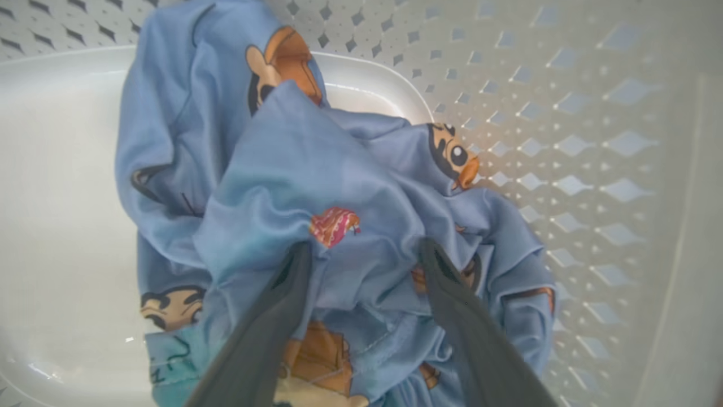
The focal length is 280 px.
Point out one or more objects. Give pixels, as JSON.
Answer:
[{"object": "blue clothes", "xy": [316, 181]}]

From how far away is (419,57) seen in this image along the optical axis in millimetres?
144
